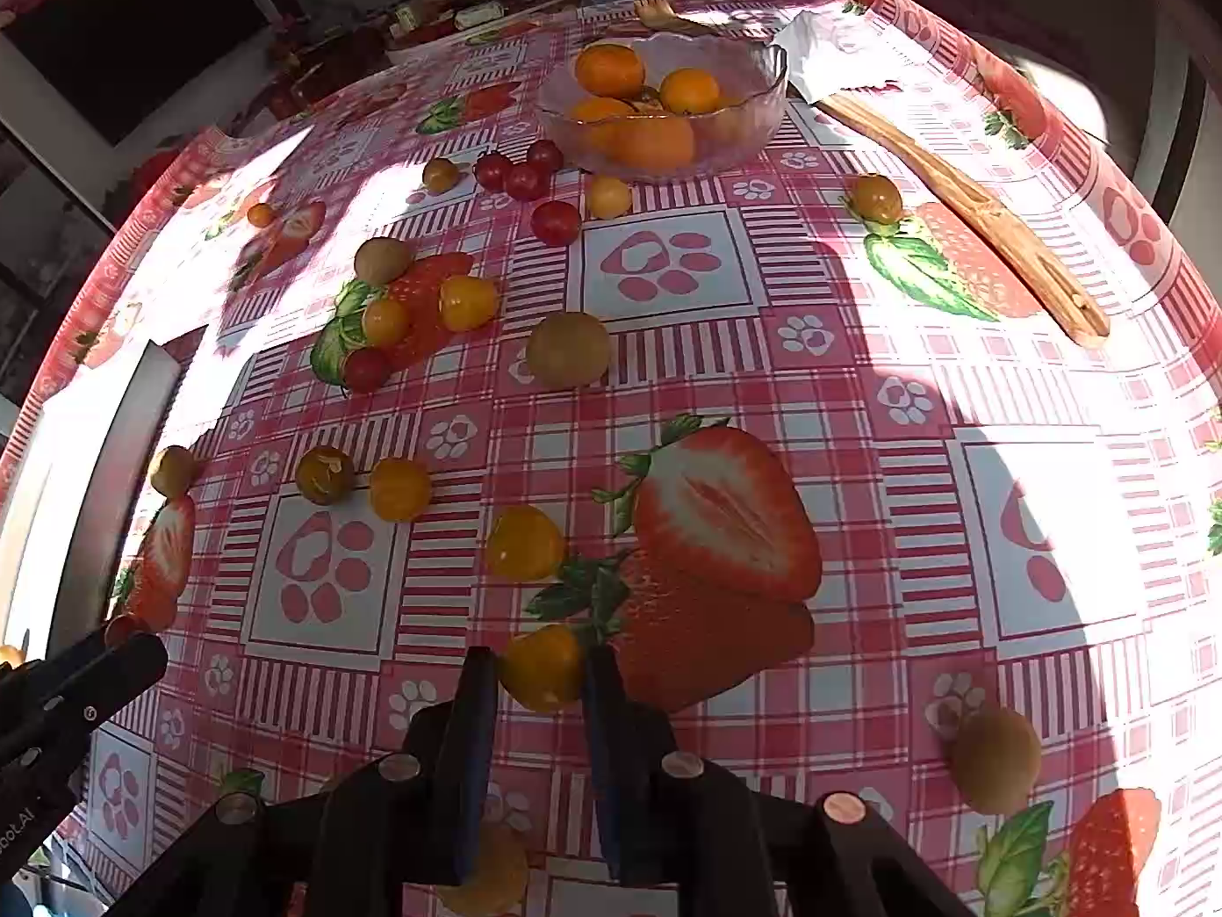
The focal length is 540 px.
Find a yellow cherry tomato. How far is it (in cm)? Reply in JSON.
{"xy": [542, 665], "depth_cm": 11.7}
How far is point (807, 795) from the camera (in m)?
0.112
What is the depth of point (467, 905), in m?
0.110
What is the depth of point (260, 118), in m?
2.054
